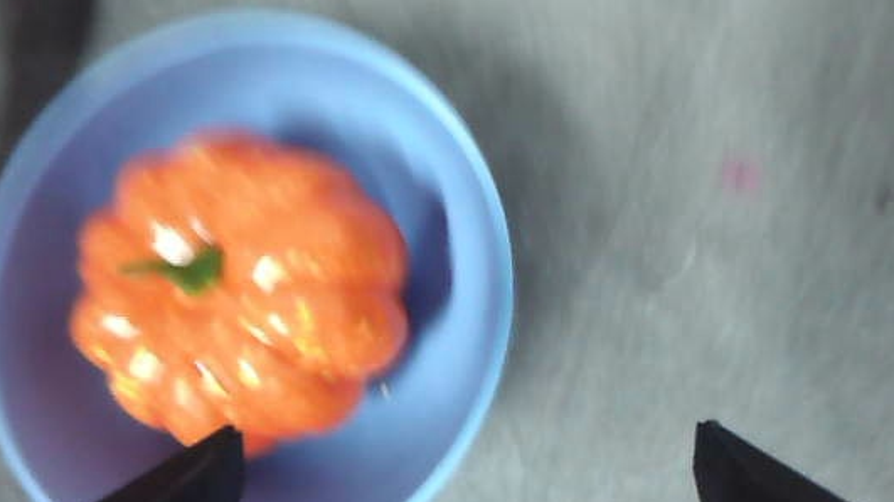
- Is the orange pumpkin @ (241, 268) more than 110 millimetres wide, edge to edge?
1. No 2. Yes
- 1
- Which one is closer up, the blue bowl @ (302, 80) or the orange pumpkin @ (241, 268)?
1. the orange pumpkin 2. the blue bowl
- 1
